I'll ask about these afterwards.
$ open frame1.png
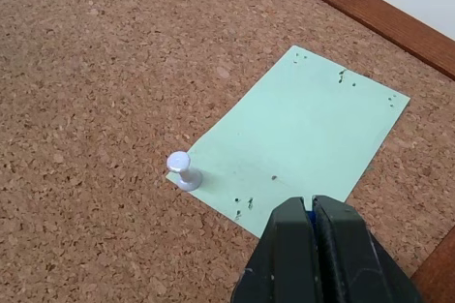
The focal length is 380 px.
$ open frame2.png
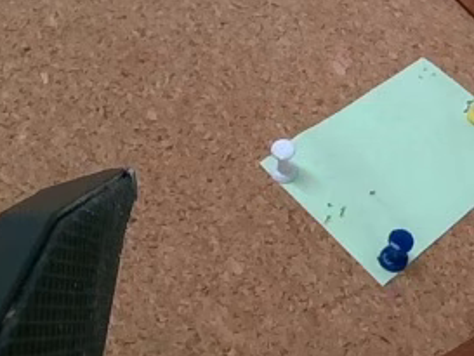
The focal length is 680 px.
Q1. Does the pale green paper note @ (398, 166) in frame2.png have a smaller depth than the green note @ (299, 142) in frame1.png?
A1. no

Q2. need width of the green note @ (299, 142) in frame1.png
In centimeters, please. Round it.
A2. 5

